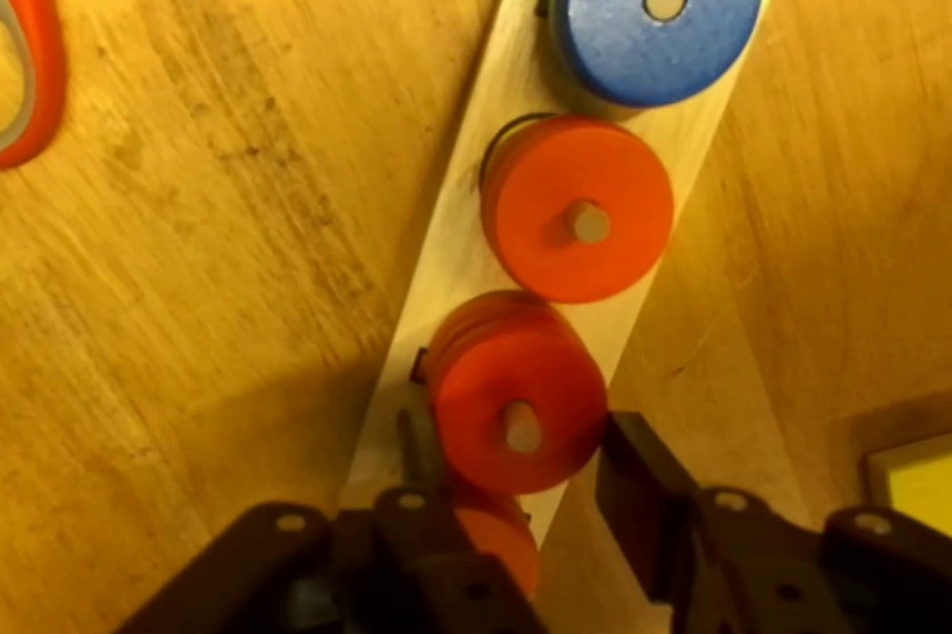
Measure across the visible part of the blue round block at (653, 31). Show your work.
Physical size ≈ 3.6 cm
Opposite edges: (550, 31), (751, 31)
Size in the image = 751 - 550 = 201 px
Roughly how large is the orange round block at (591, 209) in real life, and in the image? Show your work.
Physical size ≈ 3.7 cm
Opposite edges: (482, 209), (673, 209)
Size in the image = 673 - 482 = 191 px
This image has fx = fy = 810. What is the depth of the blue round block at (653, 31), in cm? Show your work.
Depth = focal length · physical size / size in the image = 810 · 3.6 / 201 = 14.5 cm
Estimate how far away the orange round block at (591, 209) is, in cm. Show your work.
Depth = focal length · physical size / size in the image = 810 · 3.7 / 191 = 15.7 cm
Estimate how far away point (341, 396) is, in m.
0.207
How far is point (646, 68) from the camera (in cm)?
14.9
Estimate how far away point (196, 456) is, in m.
0.213
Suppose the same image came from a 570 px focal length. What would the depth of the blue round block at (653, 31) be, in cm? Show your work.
Depth = focal length · physical size / size in the image = 570 · 3.6 / 201 = 10.2 cm
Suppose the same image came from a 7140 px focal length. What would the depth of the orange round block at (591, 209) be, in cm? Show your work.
Depth = focal length · physical size / size in the image = 7140 · 3.7 / 191 = 138.3 cm
